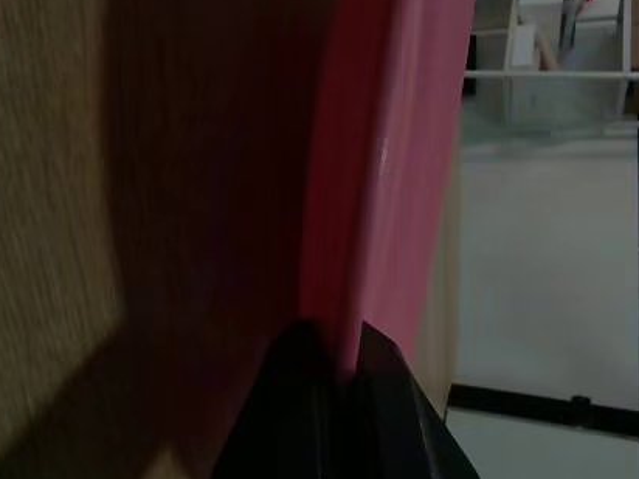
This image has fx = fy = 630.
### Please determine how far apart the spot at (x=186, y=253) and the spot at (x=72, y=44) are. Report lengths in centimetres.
Looks like 3.3 cm.

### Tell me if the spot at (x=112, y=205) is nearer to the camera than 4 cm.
No.

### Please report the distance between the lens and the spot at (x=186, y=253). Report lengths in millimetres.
It's about 91 mm away.

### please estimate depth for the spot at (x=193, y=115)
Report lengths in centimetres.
9.6 cm.

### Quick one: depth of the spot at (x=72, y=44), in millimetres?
The spot at (x=72, y=44) sits about 73 mm away.

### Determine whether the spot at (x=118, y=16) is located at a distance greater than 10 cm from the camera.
No.

